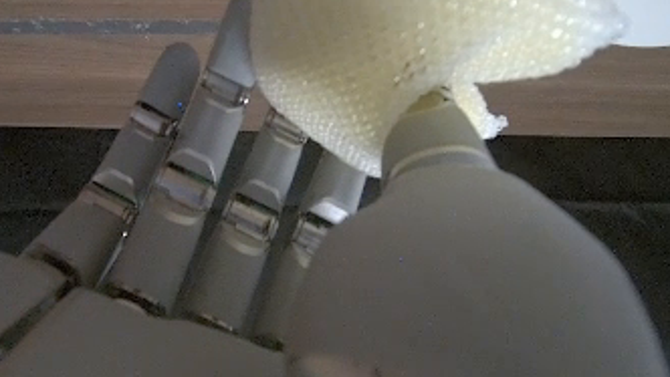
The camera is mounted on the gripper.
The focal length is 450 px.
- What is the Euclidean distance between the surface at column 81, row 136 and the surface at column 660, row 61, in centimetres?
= 54.4
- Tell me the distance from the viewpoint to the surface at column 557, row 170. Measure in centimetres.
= 57.8
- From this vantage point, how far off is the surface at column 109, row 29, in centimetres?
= 26.0
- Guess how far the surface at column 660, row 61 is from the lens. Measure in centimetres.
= 36.6
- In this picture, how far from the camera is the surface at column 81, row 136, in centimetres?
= 50.5
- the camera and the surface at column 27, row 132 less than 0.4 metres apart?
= nope
